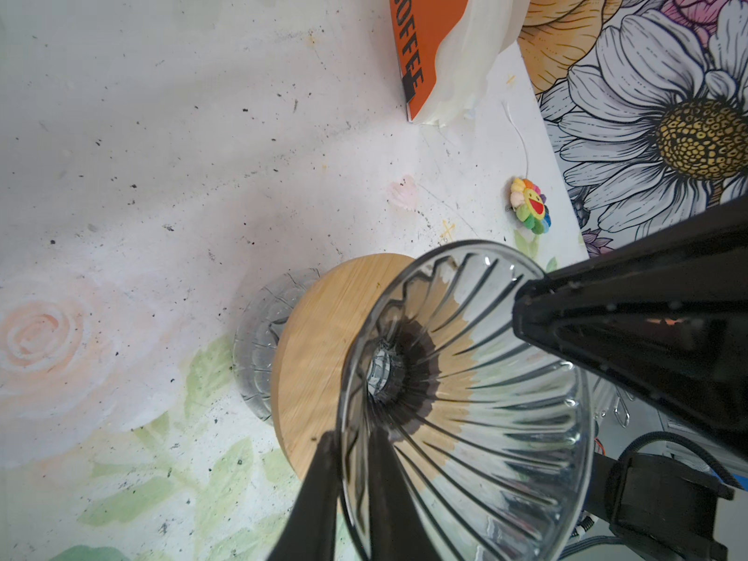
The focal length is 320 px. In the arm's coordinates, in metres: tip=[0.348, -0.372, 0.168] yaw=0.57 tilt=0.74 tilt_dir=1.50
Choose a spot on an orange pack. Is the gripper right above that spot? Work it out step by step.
Orange pack: at (422, 43)
Going straight down, the gripper lands at: (298, 408)
Gap right in the picture ≈ 0.133 m
Gap up in the picture ≈ 0.259 m
Picture right, in the arm's axes = (cos(yaw), sin(yaw)) = (cos(0.57), sin(0.57)) = (0.842, 0.540)
Picture up, in the arm's axes = (-sin(yaw), cos(yaw)) = (-0.540, 0.842)
Move = gap right × picture right + gap up × picture up = 0.133 × (0.842, 0.540) + 0.259 × (-0.540, 0.842) = (-0.028, 0.290) m
Goal = tip + move = (0.348, -0.372) + (-0.028, 0.290) = (0.320, -0.082) m
Distance to move = √((-0.028)² + 0.290²) = 0.291 m
Lined up (within 0.02 m)? 0.291 ≥ 0.02, so no
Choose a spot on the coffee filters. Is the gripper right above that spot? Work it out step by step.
Coffee filters: at (471, 48)
Going straight down, the gripper lands at: (298, 408)
Gap right in the picture ≈ 0.152 m
Gap up in the picture ≈ 0.237 m
Picture right, in the arm's axes = (cos(yaw), sin(yaw)) = (cos(0.57), sin(0.57)) = (0.842, 0.540)
Picture up, in the arm's axes = (-sin(yaw), cos(yaw)) = (-0.540, 0.842)
Move = gap right × picture right + gap up × picture up = 0.152 × (0.842, 0.540) + 0.237 × (-0.540, 0.842) = (0.000, 0.282) m
Goal = tip + move = (0.348, -0.372) + (0.000, 0.282) = (0.348, -0.090) m
Distance to move = √(0.000² + 0.282²) = 0.282 m
Lined up (within 0.02 m)? 0.282 ≥ 0.02, so no
